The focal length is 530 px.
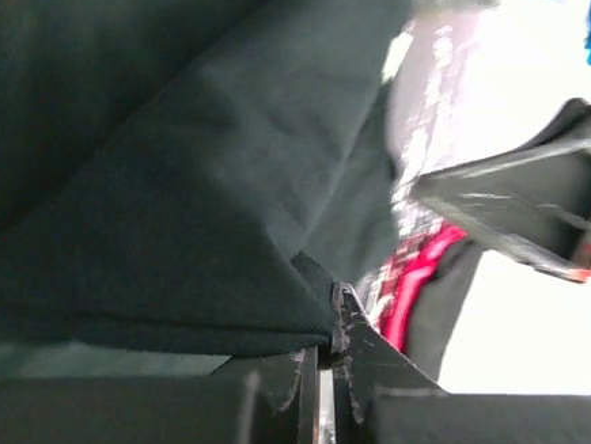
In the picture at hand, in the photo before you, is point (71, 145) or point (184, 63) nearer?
point (71, 145)

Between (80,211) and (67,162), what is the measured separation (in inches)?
0.60

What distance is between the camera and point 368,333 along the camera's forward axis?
0.337 ft

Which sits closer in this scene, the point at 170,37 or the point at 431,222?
the point at 170,37

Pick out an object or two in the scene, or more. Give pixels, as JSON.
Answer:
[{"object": "black t-shirt", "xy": [144, 170]}]

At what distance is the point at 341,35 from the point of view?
207 mm

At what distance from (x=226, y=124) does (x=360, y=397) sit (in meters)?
0.103

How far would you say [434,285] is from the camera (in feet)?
1.660

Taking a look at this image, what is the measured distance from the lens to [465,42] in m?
0.437

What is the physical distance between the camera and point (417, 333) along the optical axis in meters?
0.515

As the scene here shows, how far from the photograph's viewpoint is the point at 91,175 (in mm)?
133

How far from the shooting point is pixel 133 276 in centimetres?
11.7

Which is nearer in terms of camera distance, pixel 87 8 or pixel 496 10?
pixel 87 8

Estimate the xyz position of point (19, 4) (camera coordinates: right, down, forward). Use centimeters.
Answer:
(-5.6, -4.4, 11.1)

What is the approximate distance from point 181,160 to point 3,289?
5.0 centimetres

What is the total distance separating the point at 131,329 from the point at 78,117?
55mm

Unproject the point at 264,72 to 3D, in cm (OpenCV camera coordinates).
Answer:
(-1.0, -4.8, 17.1)

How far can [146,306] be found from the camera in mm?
113
